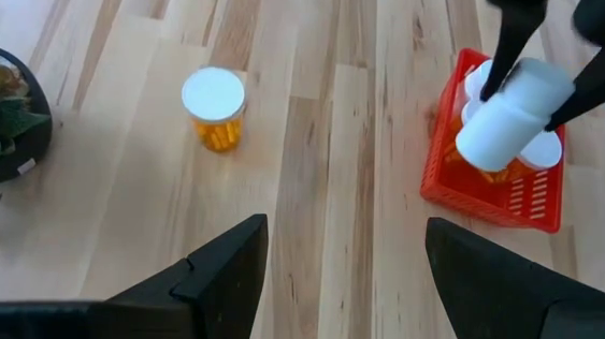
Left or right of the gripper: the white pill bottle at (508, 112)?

right

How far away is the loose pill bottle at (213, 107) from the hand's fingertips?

180 millimetres

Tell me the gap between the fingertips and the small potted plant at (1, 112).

238 millimetres

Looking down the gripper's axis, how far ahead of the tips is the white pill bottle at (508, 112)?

118 millimetres

